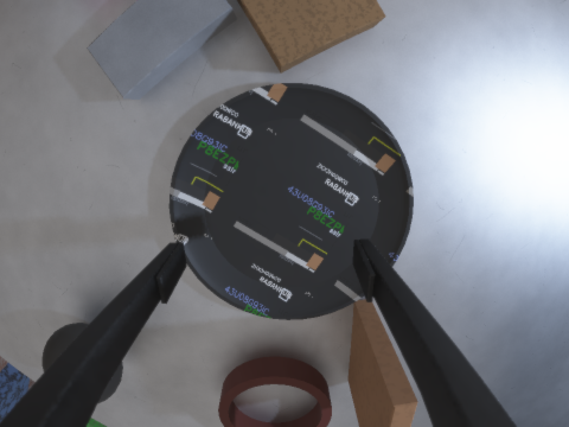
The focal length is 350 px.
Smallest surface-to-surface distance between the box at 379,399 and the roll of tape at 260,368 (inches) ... 0.7
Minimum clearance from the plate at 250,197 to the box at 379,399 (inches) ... 0.2
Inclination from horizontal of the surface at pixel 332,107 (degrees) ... 26
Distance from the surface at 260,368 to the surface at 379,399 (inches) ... 4.2
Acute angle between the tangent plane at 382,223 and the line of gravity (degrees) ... 69
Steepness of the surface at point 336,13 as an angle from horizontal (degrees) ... 0
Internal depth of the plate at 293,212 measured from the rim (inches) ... 0.4
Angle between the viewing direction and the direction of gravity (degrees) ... 16
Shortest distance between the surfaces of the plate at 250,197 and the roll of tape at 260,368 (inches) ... 1.7
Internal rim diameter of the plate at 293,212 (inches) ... 5.9
